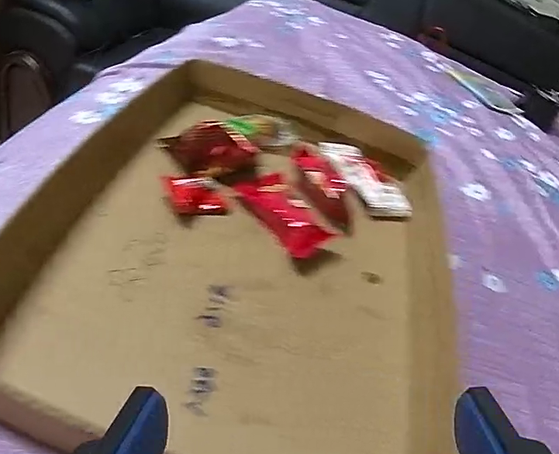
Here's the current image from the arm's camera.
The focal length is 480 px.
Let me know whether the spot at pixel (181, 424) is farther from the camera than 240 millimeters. No.
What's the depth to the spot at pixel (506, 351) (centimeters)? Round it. Its depth is about 27 centimeters.
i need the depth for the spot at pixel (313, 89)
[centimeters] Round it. I'd estimate 47 centimeters.
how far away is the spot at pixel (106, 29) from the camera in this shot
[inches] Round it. About 48 inches.
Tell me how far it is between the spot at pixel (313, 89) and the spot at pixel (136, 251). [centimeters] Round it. Around 29 centimeters.
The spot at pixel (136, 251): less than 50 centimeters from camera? Yes.
